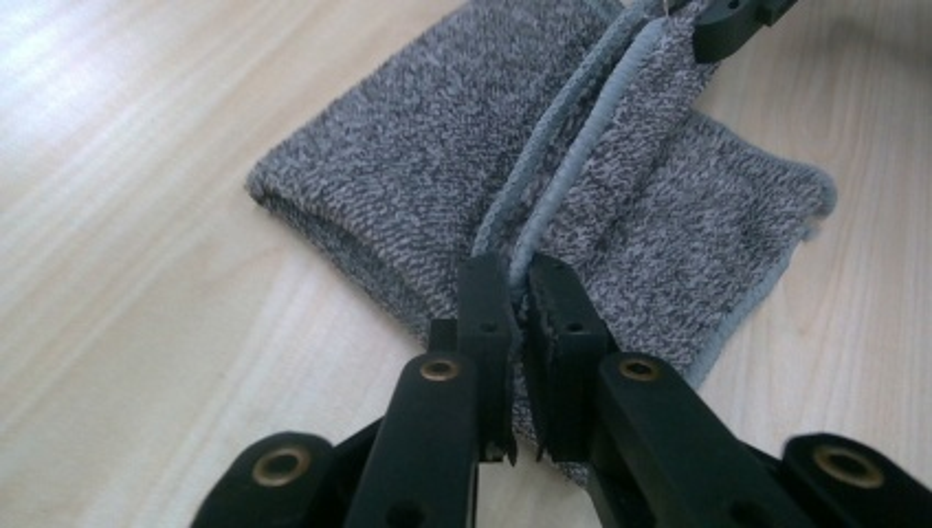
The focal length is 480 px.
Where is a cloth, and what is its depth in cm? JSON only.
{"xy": [678, 223], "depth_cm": 16.3}
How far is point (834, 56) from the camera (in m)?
0.233
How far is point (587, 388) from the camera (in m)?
0.073
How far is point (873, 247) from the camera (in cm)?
18.4
